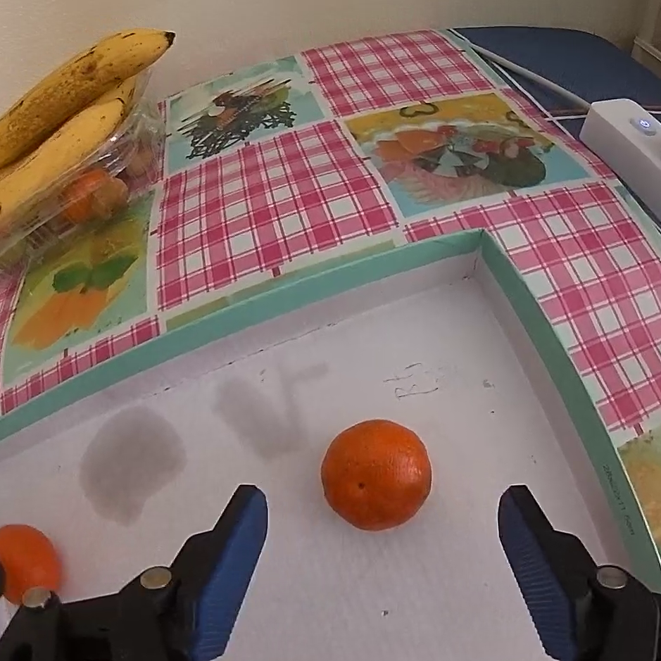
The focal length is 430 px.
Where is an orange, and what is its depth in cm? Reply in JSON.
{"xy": [376, 474], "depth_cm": 12.7}
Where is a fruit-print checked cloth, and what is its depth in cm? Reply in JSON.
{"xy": [269, 201], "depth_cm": 20.7}
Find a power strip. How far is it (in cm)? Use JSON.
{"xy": [657, 170], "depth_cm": 18.6}
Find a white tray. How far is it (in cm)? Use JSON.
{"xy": [551, 335], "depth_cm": 14.3}
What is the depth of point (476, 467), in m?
0.15
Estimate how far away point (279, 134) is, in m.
0.25
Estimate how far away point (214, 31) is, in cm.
25.0
